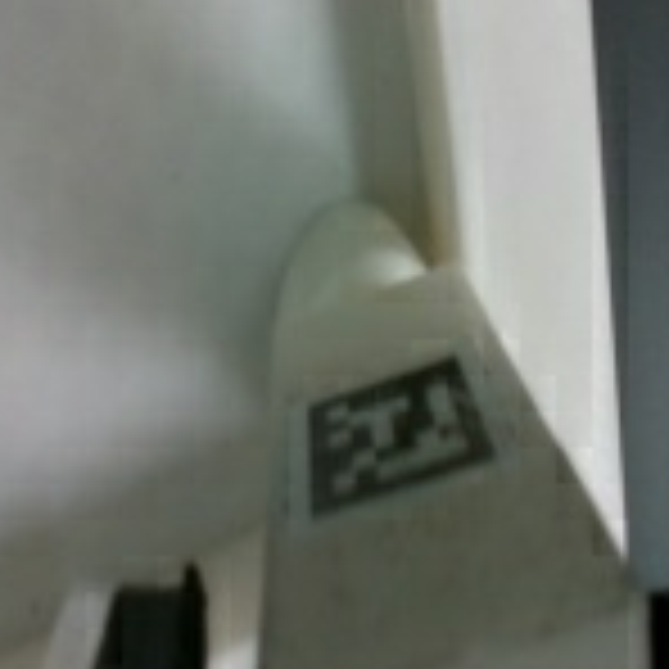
<question>What's the depth to point (79, 440)? [cm] Roughly is fine.</question>
<answer>Point (79, 440) lies at roughly 15 cm from the camera.</answer>
<question>Estimate depth: point (571, 169). [cm] Roughly is fine.</question>
<answer>The estimated depth of point (571, 169) from the camera is 13 cm.</answer>
<question>How far away from the viewer does point (309, 15) sit? [cm] Roughly is fine.</question>
<answer>Point (309, 15) appears at a camera distance of 14 cm.</answer>
